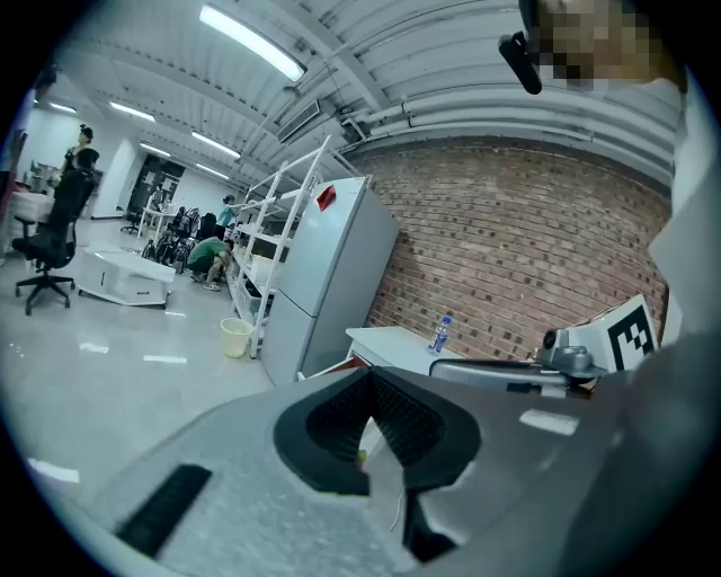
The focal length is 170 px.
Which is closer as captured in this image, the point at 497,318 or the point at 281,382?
the point at 497,318

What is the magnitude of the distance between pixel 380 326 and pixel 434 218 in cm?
93.8

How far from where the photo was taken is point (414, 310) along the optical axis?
1.185m

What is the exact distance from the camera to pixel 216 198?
4181 mm

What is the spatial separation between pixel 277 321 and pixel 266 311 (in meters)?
0.408

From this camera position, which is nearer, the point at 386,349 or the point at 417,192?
the point at 386,349

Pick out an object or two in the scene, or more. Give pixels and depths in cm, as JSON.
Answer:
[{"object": "desk", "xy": [394, 345], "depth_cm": 77.9}]

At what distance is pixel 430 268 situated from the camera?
3.821 feet

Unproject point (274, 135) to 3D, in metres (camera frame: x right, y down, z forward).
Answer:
(-1.553, -2.498, 2.121)

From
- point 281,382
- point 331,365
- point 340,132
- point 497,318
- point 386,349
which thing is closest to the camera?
point 386,349

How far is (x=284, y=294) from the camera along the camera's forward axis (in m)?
1.108

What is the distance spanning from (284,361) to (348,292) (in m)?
0.629

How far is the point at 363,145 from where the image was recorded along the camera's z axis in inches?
73.45

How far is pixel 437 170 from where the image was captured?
124.1cm

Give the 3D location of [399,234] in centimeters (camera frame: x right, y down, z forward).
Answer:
(26.9, -40.5, 136.5)

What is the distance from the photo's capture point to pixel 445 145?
1.222 m

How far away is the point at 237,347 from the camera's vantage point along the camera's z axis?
1120 millimetres

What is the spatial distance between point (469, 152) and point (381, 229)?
104.5 centimetres
